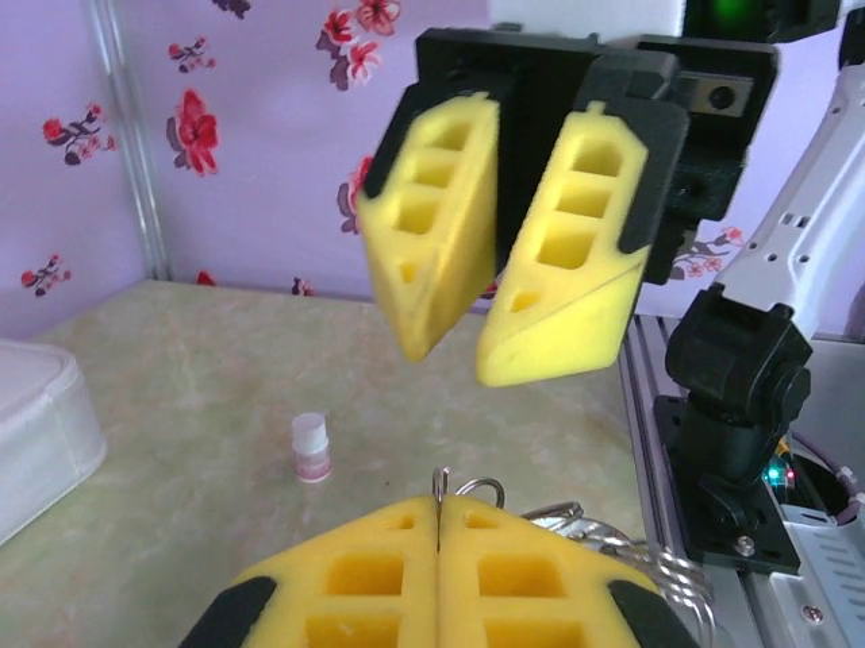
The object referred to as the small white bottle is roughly 5.8 cm long.
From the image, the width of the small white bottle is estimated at 2.7 cm.
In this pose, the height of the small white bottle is 5.2 cm.
